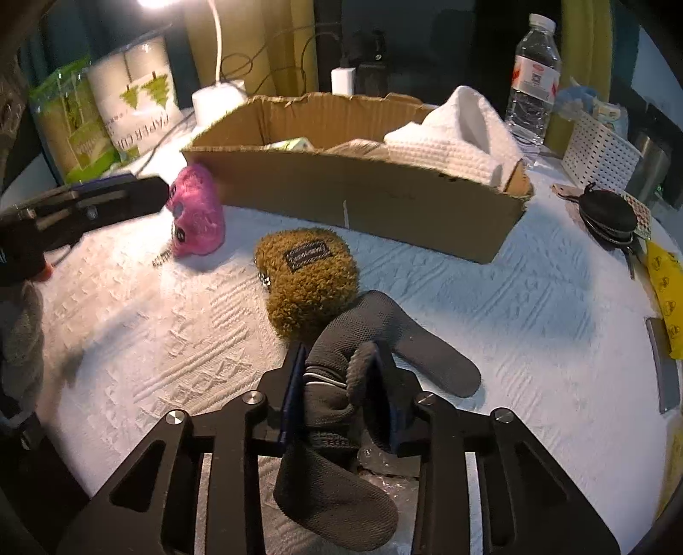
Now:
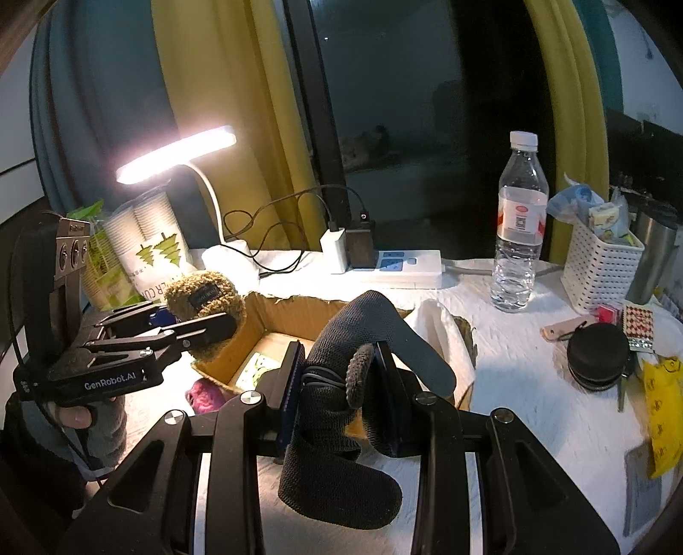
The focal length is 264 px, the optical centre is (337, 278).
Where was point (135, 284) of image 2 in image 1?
[111, 133]
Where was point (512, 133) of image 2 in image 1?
[532, 15]
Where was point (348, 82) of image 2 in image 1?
out of view
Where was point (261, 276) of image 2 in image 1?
hidden
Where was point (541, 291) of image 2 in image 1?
[545, 164]
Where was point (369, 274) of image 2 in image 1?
hidden
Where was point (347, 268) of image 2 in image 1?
hidden
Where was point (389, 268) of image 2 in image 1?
hidden
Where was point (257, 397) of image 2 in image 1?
on the gripper
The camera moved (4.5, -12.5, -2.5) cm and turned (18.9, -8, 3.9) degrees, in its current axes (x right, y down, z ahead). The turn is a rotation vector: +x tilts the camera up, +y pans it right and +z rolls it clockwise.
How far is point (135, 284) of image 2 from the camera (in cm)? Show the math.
Match in image 1: (111, 133)
Lens distortion: too large to triangulate
Estimated depth ≈ 40.4 cm
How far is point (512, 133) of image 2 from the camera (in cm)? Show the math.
Match in image 1: (532, 15)
Lens distortion: too large to triangulate
Estimated depth ≈ 20.0 cm
